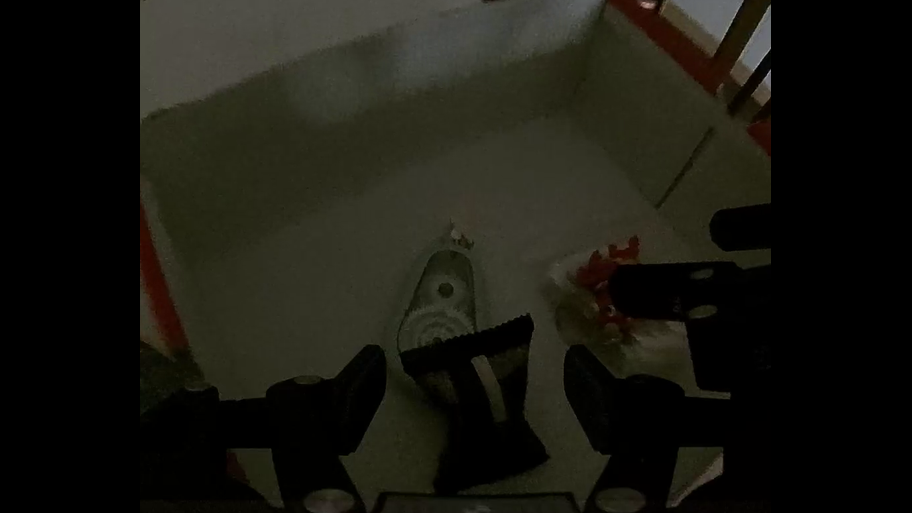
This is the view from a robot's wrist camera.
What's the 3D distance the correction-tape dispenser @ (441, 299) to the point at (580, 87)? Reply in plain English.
Close to 17.9 cm.
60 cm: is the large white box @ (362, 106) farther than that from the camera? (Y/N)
N.
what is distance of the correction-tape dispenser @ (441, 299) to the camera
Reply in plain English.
Around 25.0 cm.
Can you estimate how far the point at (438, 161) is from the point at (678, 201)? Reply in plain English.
Straight line: 15.2 cm.
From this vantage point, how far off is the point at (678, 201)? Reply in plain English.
28.8 cm, roughly.
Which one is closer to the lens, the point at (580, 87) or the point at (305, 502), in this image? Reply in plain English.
the point at (305, 502)
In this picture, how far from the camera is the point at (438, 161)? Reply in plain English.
30.5 cm or so.
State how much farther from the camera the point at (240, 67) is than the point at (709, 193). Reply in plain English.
Depth difference is 7.2 cm.
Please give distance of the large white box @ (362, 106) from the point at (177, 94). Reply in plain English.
Roughly 18.8 cm in a straight line.
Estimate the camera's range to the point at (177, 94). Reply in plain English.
About 31.6 cm.
